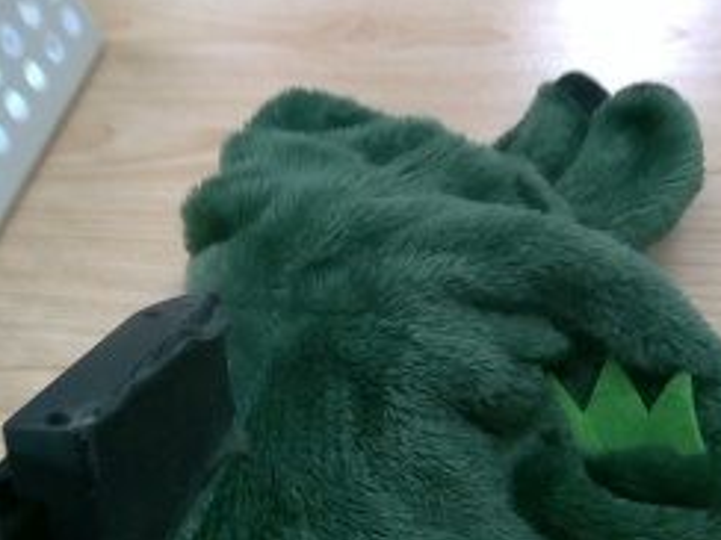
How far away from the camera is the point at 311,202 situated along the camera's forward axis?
0.15 metres

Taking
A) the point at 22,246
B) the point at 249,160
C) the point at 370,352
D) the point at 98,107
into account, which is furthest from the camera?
the point at 98,107

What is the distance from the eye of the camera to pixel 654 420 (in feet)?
0.46

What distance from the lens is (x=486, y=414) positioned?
135mm

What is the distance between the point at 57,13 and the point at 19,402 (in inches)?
5.64

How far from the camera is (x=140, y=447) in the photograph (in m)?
0.07

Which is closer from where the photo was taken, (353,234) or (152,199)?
(353,234)

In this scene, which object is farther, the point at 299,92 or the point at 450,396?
the point at 299,92

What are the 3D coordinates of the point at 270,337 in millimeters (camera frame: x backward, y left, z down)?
(-141, 19, 15)

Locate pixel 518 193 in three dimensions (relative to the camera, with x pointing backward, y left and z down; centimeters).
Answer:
(-16.0, -4.0, -2.0)

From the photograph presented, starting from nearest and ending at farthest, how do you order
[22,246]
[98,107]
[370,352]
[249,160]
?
1. [370,352]
2. [249,160]
3. [22,246]
4. [98,107]

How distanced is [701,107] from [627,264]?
0.11m

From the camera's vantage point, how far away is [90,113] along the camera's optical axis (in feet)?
0.87

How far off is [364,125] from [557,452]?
0.331ft

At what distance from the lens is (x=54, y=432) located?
0.208 ft

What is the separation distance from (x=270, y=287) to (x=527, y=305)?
5.9cm

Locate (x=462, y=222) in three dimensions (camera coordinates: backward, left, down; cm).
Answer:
(-14.3, -2.3, -1.1)

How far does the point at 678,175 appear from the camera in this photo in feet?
0.56

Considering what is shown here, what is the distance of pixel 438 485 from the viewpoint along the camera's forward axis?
4.90 inches

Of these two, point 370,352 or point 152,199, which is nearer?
point 370,352

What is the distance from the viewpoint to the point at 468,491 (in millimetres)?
126

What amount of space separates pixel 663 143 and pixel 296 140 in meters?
0.10

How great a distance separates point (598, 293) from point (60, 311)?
6.60 inches
